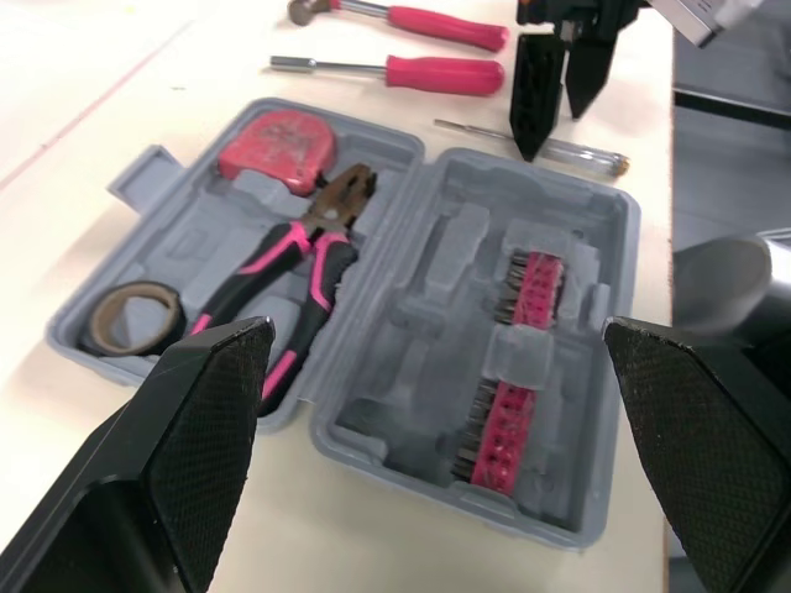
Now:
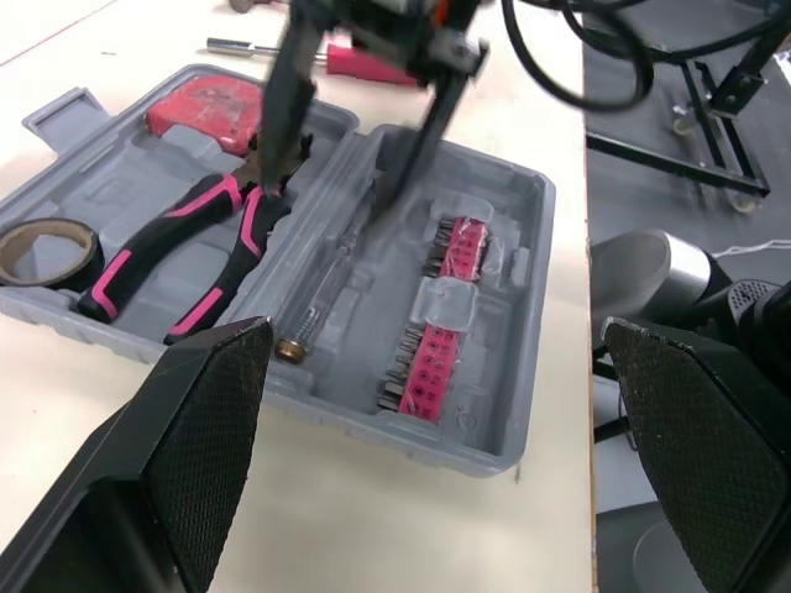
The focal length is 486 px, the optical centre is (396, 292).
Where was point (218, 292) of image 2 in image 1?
[291, 354]
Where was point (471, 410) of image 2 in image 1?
[547, 476]
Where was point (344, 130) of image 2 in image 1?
[409, 158]
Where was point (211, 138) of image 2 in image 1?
[279, 182]
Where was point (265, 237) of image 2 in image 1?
[333, 289]
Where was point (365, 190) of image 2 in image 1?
[432, 228]
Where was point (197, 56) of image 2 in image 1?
[261, 77]
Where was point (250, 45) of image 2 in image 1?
[310, 60]
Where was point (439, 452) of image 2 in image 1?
[514, 530]
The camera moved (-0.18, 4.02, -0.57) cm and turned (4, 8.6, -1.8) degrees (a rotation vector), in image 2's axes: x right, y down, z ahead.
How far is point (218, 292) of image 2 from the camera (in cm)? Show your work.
In image 1: (291, 354)
Lens distortion: small
With the camera's turn undone = (291, 354) rotated by (-4, -8.6, 1.8) degrees = (207, 388)
Disparity in y = 388 - 292 = 96 px
Pixels from centre = 388 - 292 = 96 px
Depth = (focal length * move down - pixels from centre * move ahead) / disparity = (486 * 4.02 - 96 * (-0.57)) / 96 = (1953.72 - (-54.72)) / 96 = 2008.44 / 96 = 20.9 cm
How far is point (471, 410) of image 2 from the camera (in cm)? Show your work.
In image 1: (547, 476)
Lens distortion: small
With the camera's turn undone = (547, 476) rotated by (-4, -8.6, 1.8) degrees = (467, 512)
Disparity in y = 512 - 410 = 102 px
Pixels from centre = 512 - 292 = 220 px
Depth = (focal length * move down - pixels from centre * move ahead) / disparity = (486 * 4.02 - 220 * (-0.57)) / 102 = (1953.72 - (-125.4)) / 102 = 2079.12 / 102 = 20.4 cm
